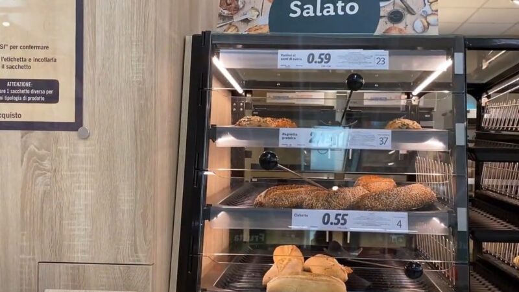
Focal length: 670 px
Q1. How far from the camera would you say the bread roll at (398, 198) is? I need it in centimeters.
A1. 168.7 cm

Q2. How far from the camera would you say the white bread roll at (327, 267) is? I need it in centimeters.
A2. 165.3 cm

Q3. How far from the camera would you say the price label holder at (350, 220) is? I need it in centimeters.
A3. 163.8 cm

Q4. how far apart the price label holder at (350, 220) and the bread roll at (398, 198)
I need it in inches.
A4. 5.7 in

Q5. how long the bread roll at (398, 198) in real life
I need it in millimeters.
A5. 199 mm

